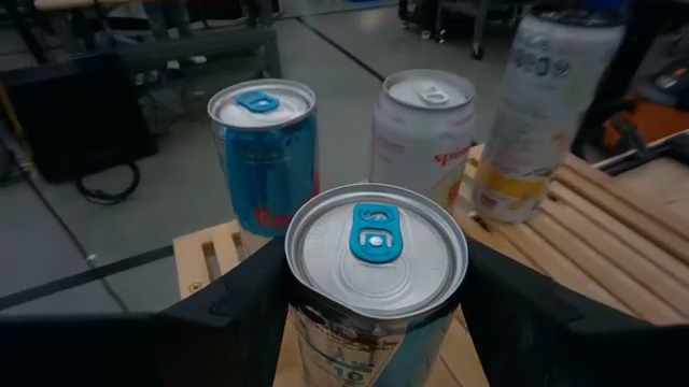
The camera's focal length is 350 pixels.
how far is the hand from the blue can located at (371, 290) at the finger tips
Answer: 27 millimeters
